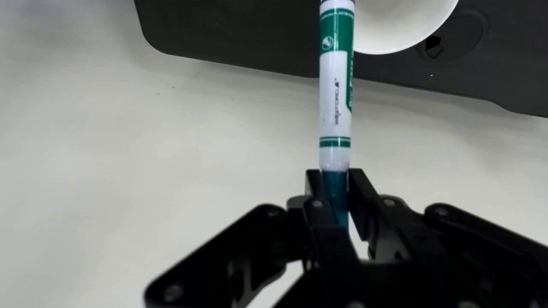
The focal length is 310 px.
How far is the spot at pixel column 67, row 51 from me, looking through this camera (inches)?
20.5
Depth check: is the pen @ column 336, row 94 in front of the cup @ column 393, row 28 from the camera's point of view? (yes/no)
yes
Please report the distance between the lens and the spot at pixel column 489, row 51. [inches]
13.5
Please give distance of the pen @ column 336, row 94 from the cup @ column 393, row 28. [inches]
4.8
